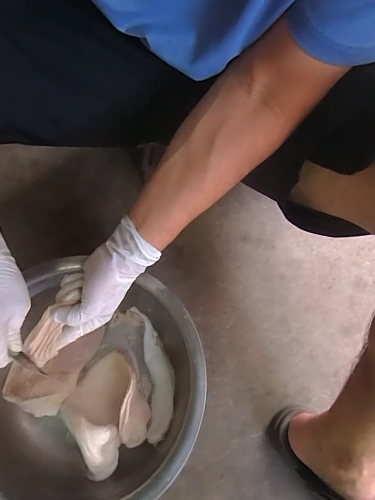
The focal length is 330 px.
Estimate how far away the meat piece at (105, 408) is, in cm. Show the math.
Opposite edges: (115, 351), (95, 480)
True span ≈ 18.5 cm
Apparent span = √((115 - 95)² + (480 - 351)²) = 131 px
Distance = focal length × true span / apparent span = 330 × 18.5 / 131 = 46.6 cm
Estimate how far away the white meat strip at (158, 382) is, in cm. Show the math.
Opposite edges: (137, 309), (156, 445)
True span ≈ 20.5 cm
Apparent span = √((156 - 137)² + (445 - 309)²) = 137 px
Distance = focal length × true span / apparent span = 330 × 20.5 / 137 = 49.4 cm
